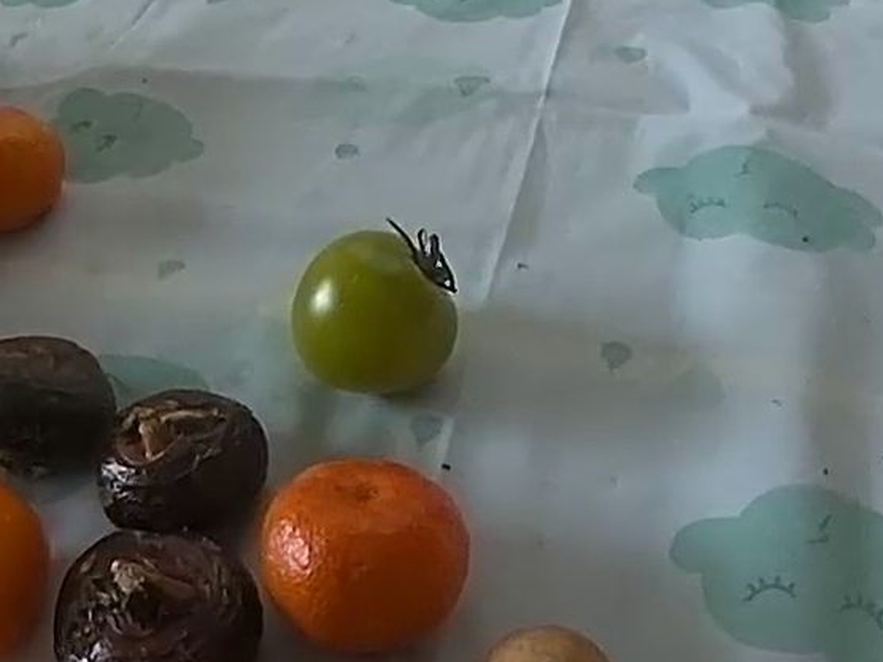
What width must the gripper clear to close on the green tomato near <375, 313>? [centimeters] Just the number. 3.7
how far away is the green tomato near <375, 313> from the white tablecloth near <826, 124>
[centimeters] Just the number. 17.7
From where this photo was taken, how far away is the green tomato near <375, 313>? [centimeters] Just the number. 20.8
